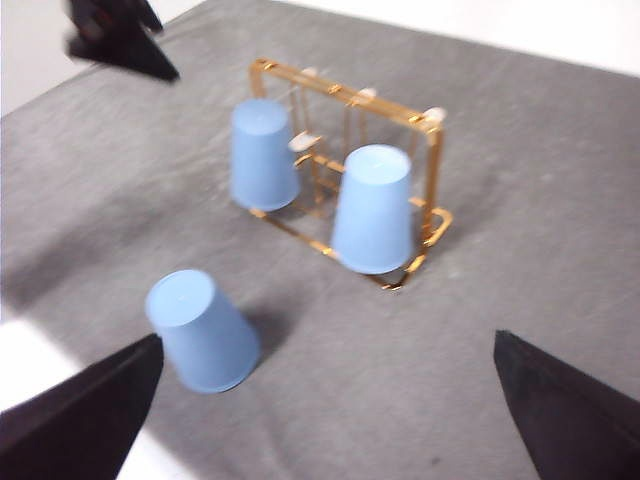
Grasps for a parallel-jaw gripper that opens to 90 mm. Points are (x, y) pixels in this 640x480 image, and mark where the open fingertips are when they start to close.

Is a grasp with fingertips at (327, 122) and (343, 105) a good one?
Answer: Yes

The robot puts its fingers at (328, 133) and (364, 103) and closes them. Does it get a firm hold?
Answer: Yes

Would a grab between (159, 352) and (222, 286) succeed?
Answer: Yes

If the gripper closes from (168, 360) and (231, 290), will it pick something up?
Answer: Yes

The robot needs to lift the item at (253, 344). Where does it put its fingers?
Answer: [[154, 349], [238, 294]]

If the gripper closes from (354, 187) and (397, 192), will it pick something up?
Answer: No

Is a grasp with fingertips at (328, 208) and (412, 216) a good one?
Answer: No

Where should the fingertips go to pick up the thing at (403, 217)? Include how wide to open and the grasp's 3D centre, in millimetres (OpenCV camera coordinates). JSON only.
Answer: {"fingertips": [[336, 177], [412, 212]], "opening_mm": 83, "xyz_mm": [41, -40, 408]}

